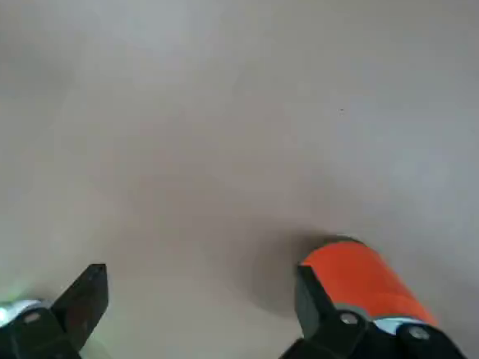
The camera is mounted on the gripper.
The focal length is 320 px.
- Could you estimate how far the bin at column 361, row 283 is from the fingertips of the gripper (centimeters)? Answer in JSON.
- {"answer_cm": 40.3}
